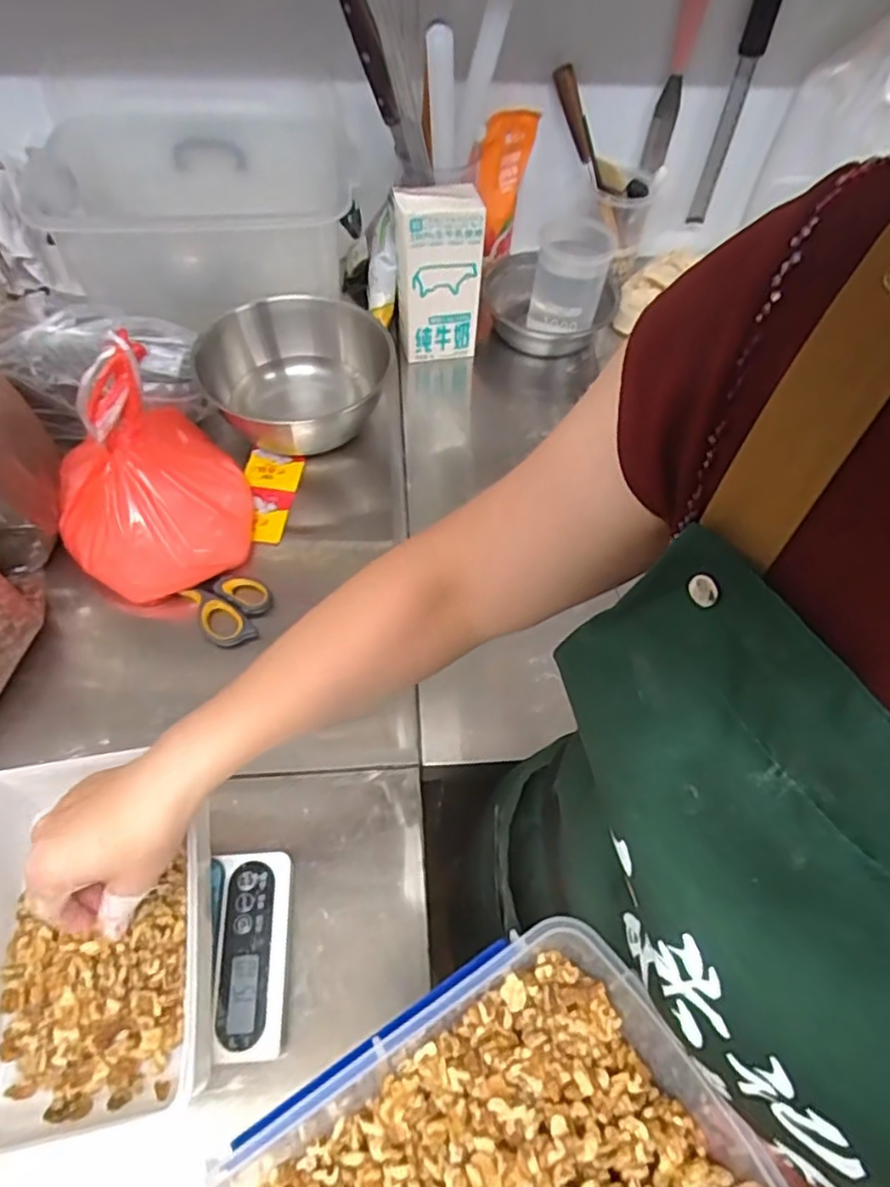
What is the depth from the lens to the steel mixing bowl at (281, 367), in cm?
76.6
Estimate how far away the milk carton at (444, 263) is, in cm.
80.9
